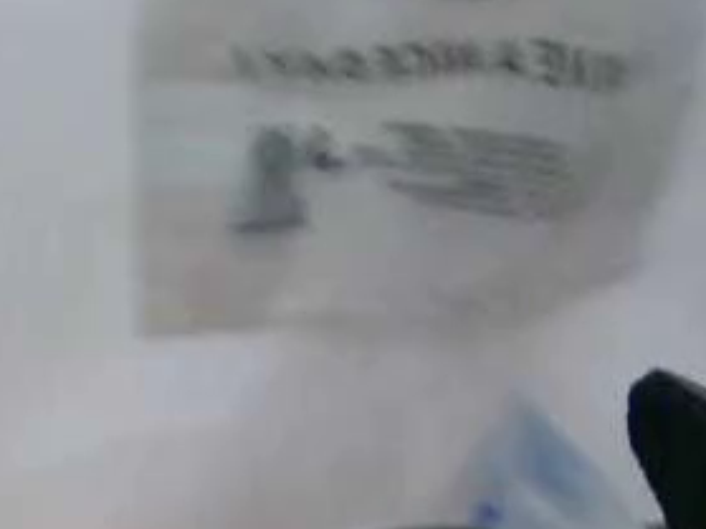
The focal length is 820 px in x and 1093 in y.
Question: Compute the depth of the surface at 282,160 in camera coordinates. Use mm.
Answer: It's 407 mm away.

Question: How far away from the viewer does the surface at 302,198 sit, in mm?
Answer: The depth is 421 mm.

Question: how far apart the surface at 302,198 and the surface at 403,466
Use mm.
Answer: About 179 mm, straight-line.

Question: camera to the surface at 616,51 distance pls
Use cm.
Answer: Its depth is about 43.9 cm.

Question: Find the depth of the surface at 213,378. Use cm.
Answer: About 45.3 cm.

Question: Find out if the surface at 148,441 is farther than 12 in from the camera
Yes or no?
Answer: yes

